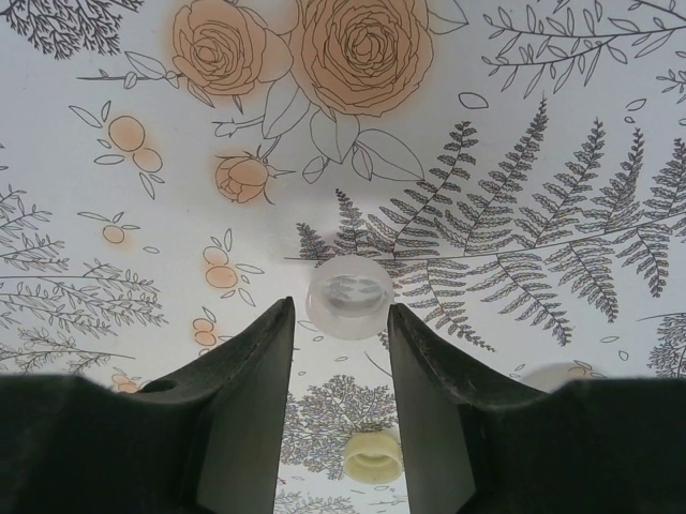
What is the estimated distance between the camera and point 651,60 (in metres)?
0.114

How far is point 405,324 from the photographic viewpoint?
0.117 metres

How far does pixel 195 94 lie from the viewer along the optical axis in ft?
0.421

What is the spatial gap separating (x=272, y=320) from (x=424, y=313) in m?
0.073

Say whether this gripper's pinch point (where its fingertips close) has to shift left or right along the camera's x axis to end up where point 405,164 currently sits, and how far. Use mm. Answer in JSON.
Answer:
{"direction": "right", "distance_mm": 21}

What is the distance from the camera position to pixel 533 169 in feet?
0.438

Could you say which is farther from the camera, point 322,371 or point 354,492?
point 354,492

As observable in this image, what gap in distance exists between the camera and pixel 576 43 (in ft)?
0.371

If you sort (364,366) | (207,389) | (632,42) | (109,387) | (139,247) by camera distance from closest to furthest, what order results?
1. (207,389)
2. (632,42)
3. (139,247)
4. (364,366)
5. (109,387)

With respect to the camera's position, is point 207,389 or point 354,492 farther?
point 354,492

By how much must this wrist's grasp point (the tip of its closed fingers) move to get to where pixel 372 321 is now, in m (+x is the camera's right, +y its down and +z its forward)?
(0.012, 0.006, 0.010)

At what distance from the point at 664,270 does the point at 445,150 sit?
0.094 m

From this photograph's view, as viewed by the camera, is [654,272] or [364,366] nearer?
[654,272]

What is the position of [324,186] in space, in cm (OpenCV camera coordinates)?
(-0.7, -2.3, 14.2)

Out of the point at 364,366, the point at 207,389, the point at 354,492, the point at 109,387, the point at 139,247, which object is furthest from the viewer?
the point at 354,492

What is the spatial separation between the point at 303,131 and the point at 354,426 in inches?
6.01

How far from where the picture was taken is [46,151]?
0.466 feet

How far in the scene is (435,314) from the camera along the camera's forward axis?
0.557ft

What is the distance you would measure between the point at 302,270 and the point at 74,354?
126mm

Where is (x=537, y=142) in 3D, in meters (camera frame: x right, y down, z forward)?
(0.059, -0.035, 0.129)

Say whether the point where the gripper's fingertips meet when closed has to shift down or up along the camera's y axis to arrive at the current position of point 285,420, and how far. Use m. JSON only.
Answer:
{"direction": "down", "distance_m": 0.066}

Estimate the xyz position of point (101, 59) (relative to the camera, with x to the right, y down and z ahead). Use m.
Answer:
(-0.073, -0.058, 0.124)

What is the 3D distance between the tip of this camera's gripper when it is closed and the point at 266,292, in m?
0.037

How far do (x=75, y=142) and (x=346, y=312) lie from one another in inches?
4.33

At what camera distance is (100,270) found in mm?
170

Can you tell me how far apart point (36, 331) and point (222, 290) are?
0.318 ft

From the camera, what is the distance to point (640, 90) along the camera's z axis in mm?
118
